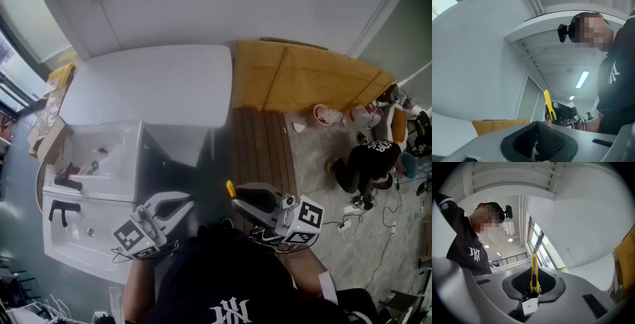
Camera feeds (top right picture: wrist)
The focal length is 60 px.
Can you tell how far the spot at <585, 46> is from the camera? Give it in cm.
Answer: 119.9 cm
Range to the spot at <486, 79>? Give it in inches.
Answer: 37.3 in
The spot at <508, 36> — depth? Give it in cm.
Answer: 121.5 cm
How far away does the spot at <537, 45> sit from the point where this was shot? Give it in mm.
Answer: 1604 mm
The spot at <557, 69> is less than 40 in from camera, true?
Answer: No
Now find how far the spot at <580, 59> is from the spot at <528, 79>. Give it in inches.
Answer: 71.5 in
